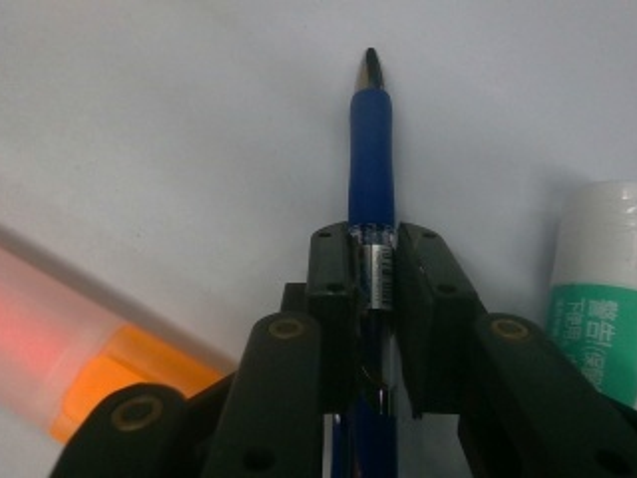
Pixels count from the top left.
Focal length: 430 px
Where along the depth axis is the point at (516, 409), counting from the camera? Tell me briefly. Close to 5.3 cm.
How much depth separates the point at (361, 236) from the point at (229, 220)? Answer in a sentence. It's 2.7 cm deeper.
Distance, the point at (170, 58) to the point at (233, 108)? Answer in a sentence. It comes to 2.6 cm.
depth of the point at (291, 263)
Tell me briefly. Roughly 11.2 cm.
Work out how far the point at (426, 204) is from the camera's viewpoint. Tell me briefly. Estimated at 11.8 cm.
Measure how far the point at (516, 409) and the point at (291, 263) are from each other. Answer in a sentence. I'd say 6.9 cm.
